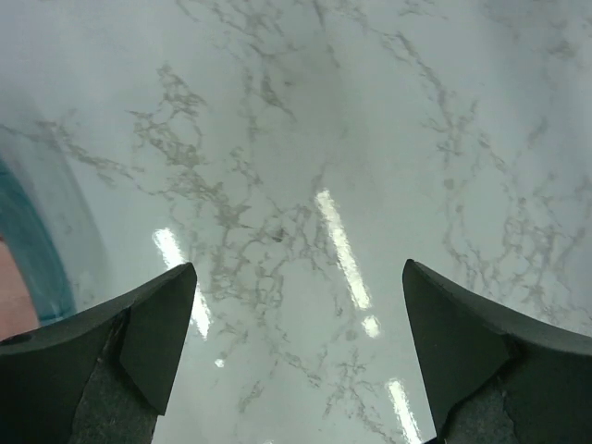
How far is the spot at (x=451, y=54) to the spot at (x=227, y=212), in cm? 28.1
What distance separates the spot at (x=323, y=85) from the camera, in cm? 34.9
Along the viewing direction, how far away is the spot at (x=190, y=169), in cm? 33.3
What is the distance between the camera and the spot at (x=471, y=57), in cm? 37.7
